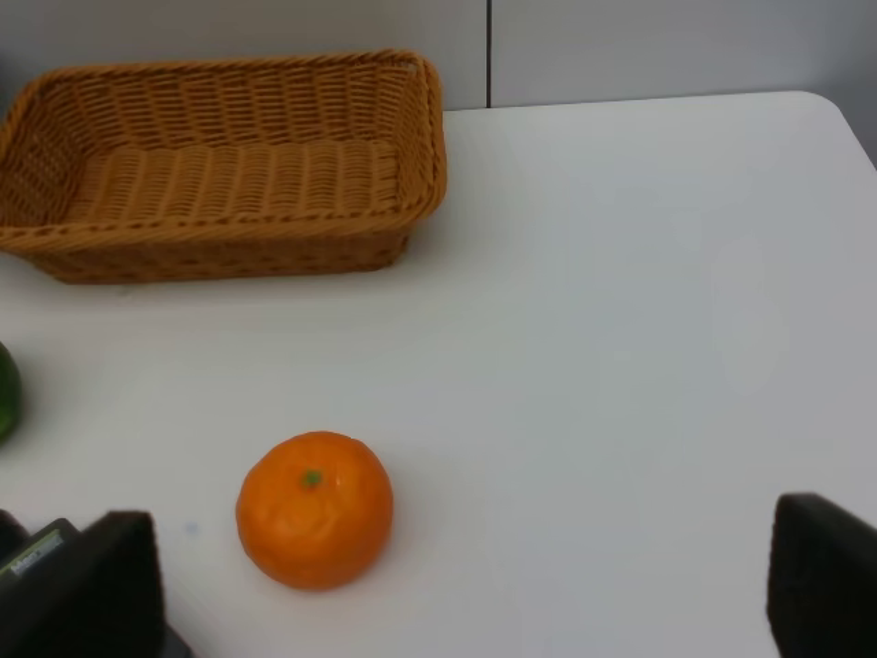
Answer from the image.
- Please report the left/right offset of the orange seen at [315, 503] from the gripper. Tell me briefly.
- Best guess: 5.2 cm left.
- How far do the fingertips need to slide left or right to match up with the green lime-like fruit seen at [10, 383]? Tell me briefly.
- About 22.6 cm left.
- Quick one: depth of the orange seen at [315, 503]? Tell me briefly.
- About 37.3 cm.
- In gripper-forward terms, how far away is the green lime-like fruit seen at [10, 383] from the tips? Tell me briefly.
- Something like 31.8 cm.
